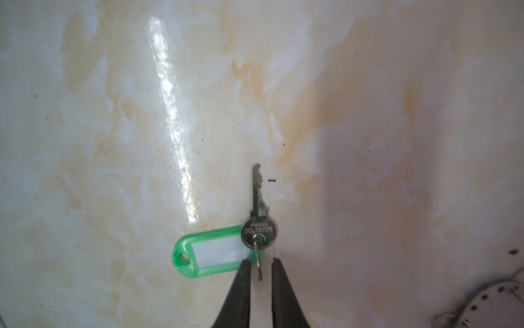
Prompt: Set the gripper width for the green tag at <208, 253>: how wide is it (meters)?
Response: 0.024 metres

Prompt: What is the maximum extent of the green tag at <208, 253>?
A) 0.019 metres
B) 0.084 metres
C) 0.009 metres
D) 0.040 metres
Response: D

